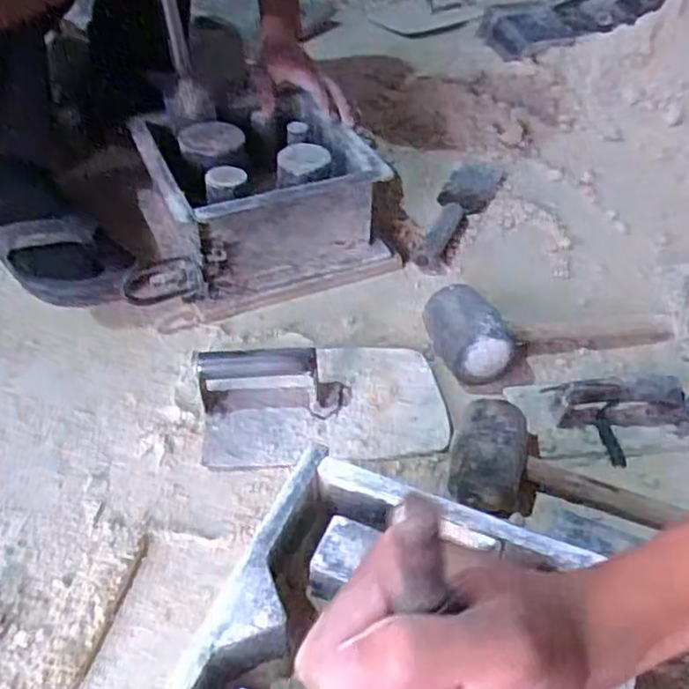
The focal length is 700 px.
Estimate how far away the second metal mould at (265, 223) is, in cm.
77.9
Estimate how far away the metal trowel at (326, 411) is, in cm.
63.6
